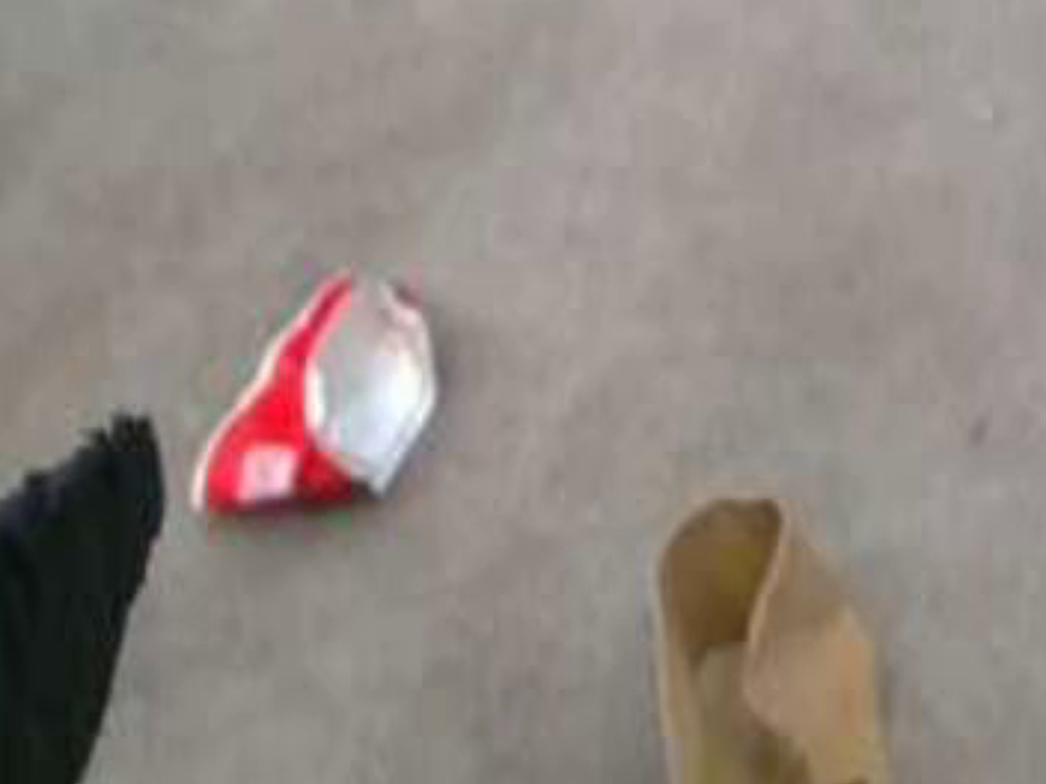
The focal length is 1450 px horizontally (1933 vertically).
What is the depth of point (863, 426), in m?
0.829
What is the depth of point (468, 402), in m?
0.863
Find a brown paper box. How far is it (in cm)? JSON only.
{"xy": [771, 678], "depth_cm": 68.2}
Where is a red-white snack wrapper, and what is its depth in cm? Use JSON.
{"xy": [334, 411], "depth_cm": 81.3}
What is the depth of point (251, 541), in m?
0.813
